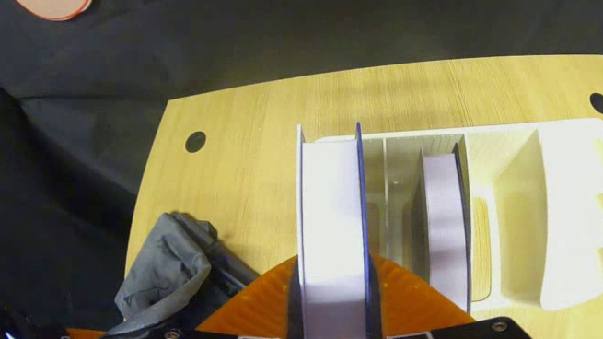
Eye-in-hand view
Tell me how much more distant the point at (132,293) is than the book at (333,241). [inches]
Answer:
By about 10.9 in.
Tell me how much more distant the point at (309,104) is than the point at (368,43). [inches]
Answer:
By about 3.8 in.
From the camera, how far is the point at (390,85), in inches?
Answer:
Approximately 19.8 in.
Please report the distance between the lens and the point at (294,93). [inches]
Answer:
Roughly 22.4 in from the viewpoint.
